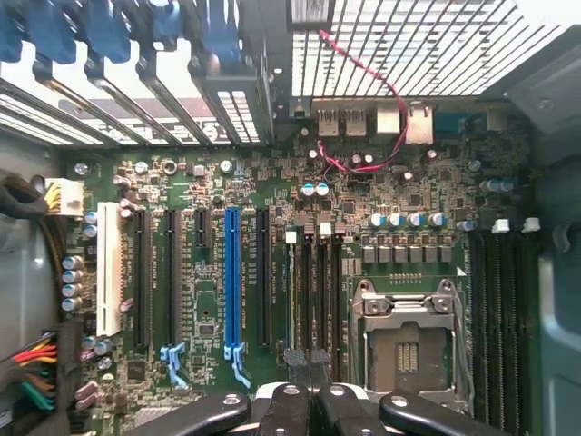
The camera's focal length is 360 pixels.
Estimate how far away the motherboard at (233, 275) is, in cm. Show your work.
True span ≈ 29.6 cm
Edges: (82, 277), (515, 272)
Span in pixels = √((515 − 82)² + (277 − 272)²) = 433 px
Distance = focal length × true span ÷ span in pixels = 360 × 29.6 ÷ 433 = 24.6 cm
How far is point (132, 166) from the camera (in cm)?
24.7
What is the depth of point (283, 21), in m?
0.127
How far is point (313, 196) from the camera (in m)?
0.246
